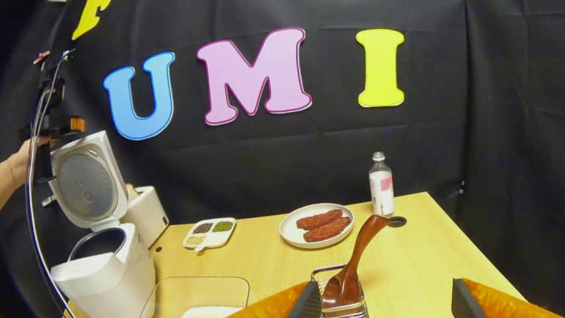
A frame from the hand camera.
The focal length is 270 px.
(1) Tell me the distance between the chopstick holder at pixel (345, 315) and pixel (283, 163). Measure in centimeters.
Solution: 62.0
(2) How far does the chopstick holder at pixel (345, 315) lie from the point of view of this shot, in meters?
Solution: 0.308
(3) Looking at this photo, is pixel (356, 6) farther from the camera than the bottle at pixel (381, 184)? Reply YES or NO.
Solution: YES
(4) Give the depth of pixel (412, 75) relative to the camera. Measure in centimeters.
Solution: 77.3
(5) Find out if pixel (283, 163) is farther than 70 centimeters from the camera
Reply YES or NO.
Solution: YES
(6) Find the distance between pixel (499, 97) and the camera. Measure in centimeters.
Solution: 62.5
